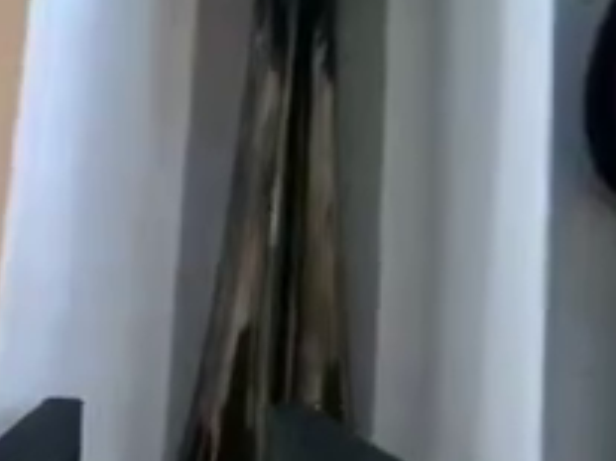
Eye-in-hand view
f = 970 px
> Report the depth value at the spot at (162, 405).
5.6 in
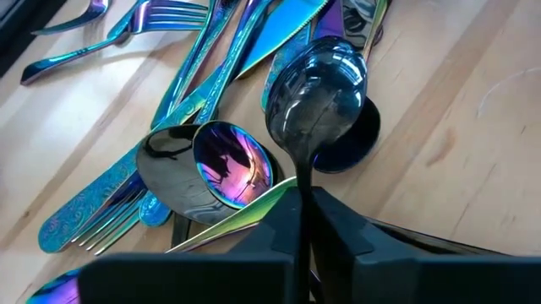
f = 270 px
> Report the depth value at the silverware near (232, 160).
4.5 in
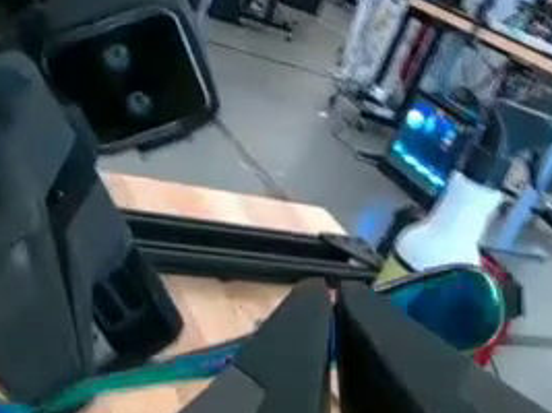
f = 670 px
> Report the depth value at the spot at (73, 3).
7.6 in
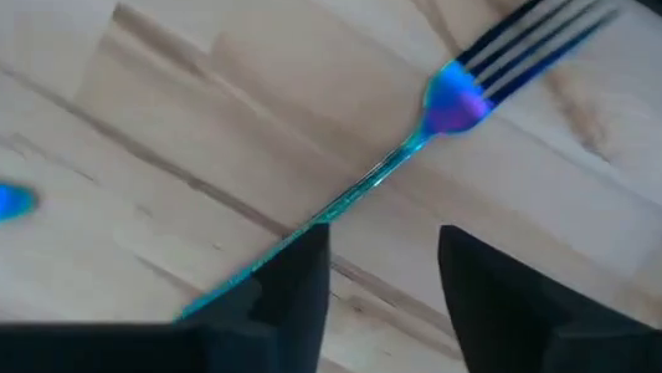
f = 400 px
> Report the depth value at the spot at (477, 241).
3.6 in
